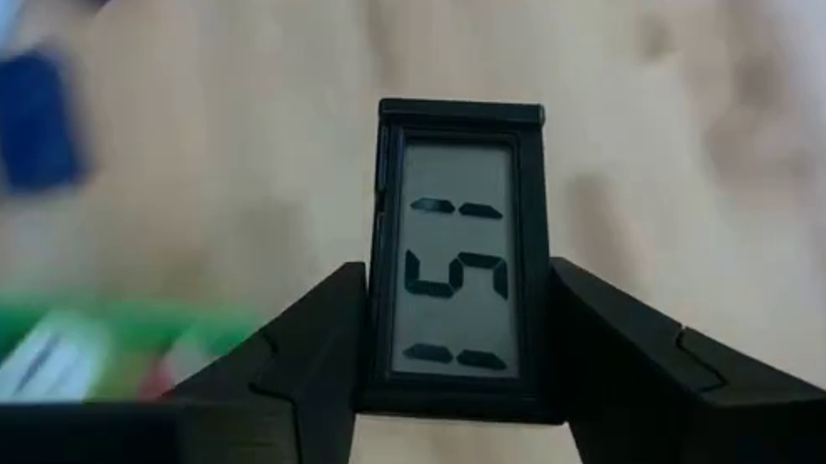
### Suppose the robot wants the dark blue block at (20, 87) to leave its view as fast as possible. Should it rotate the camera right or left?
Right

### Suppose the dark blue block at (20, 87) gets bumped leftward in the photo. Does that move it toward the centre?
No

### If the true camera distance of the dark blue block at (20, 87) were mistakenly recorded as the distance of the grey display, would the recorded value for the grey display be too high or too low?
Too high

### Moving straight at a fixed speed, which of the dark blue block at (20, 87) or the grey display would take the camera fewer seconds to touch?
The grey display

